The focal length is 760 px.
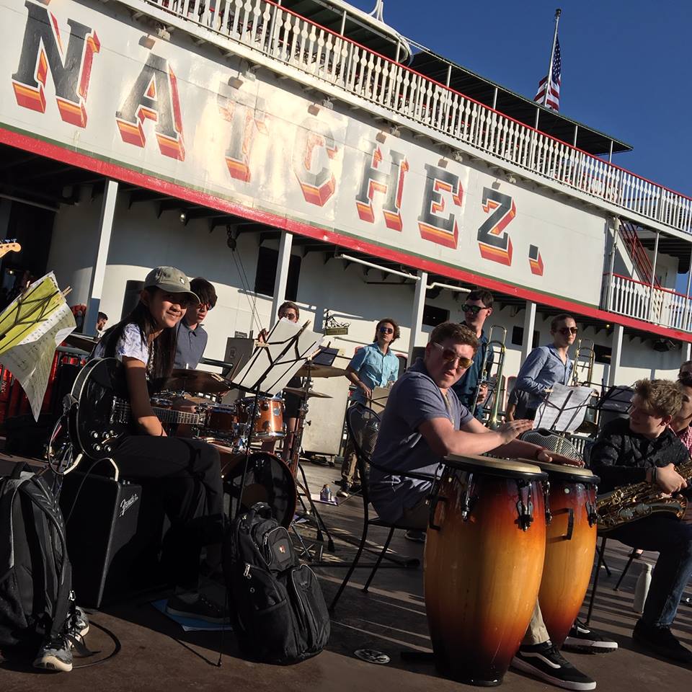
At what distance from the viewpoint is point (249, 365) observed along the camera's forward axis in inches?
192

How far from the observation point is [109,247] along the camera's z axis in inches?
556

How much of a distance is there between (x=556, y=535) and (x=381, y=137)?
13.3m

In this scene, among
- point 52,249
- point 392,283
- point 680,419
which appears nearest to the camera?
point 680,419

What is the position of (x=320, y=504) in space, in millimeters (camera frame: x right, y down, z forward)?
(-258, 1596, 7703)

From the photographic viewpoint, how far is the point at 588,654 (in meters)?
4.07

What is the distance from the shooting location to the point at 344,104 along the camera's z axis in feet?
50.7

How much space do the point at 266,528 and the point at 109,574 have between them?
815 millimetres

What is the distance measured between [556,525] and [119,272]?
1182cm

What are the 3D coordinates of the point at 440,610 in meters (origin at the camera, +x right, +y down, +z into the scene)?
(0.42, 1.16, 3.35)

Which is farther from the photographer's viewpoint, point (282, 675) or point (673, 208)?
point (673, 208)

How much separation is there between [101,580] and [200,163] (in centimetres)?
1103

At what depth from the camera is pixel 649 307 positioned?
70.8ft

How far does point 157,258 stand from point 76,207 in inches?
66.9

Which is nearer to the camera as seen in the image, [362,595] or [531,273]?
[362,595]

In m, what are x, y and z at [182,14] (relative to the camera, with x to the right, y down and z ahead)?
(-2.80, -5.65, 13.04)

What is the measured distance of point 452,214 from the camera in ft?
57.0

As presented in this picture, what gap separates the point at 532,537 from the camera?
3.32 m

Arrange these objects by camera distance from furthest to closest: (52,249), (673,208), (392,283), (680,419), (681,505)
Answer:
1. (673,208)
2. (392,283)
3. (52,249)
4. (680,419)
5. (681,505)

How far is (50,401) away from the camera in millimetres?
8250

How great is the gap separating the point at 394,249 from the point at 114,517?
43.4 feet

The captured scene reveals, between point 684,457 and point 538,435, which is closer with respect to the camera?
point 684,457

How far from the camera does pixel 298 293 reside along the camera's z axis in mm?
16719
